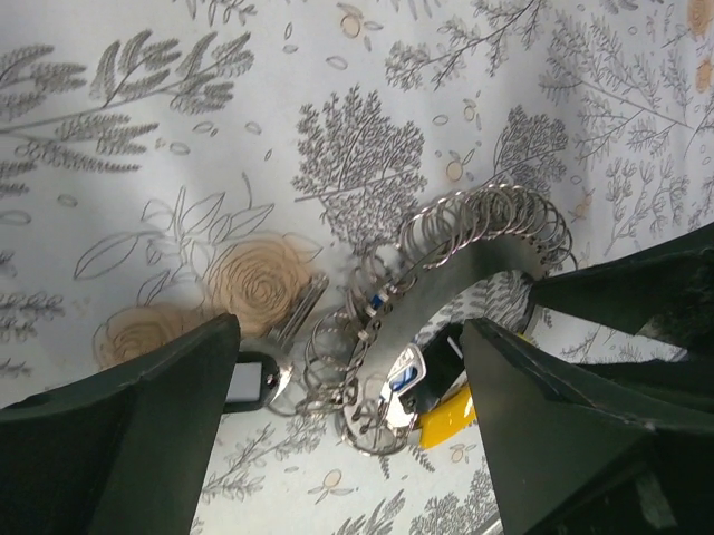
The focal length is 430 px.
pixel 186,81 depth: 13.1 cm.
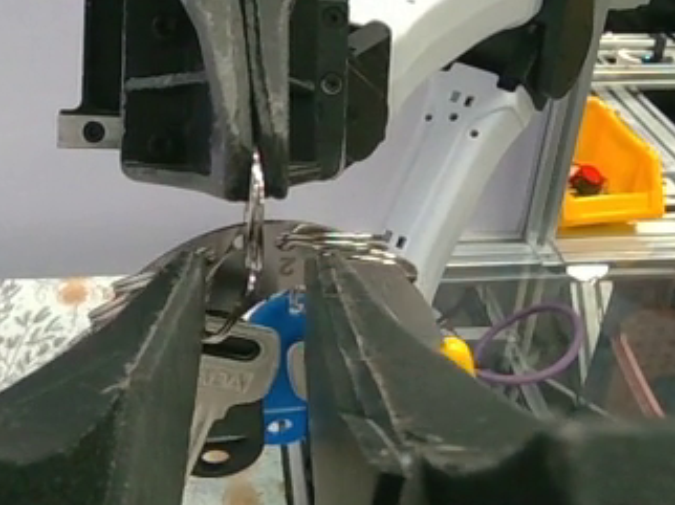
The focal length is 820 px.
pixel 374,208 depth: 89.6 cm.
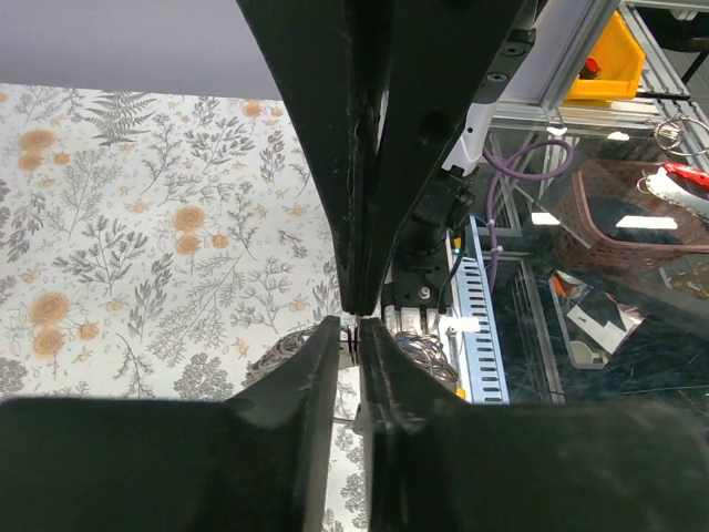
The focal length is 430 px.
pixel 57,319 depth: 46.2 cm.
